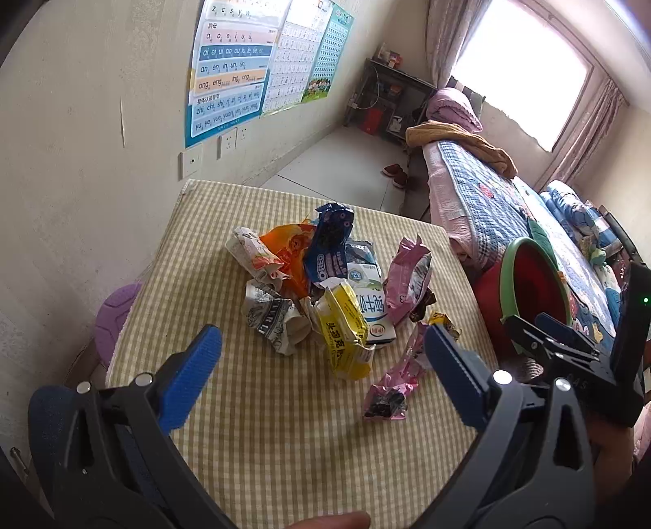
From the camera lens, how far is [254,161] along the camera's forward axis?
3.344 ft

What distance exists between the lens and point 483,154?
1.19m

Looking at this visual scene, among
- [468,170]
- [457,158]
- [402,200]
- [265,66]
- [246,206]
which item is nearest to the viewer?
[246,206]

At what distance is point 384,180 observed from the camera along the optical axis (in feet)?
5.22

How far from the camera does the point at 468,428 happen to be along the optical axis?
0.791 feet

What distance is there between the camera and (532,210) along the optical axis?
40.26 inches

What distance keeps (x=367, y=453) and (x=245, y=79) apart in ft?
3.02

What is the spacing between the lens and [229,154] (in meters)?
0.79

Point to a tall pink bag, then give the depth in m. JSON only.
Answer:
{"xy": [407, 280], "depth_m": 0.303}

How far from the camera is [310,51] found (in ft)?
2.77

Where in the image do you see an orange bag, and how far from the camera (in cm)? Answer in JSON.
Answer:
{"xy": [291, 252], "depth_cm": 31.5}

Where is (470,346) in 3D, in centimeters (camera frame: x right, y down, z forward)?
(23.9, 14.9, 33.7)

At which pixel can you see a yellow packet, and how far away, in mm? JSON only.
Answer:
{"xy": [344, 329], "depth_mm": 217}

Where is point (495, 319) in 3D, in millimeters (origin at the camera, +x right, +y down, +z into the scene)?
(307, 115, 360)

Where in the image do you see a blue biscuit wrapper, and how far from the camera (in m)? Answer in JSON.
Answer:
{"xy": [329, 248], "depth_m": 0.316}

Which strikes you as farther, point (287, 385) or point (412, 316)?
point (412, 316)

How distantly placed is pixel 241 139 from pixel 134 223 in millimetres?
491

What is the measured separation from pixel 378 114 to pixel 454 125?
3.349 feet

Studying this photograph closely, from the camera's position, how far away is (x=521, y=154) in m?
1.98

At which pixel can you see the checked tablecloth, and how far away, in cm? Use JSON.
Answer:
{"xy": [285, 439], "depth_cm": 19.8}

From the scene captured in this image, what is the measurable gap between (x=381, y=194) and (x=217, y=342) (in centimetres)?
146.2

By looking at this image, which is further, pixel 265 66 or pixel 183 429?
pixel 265 66
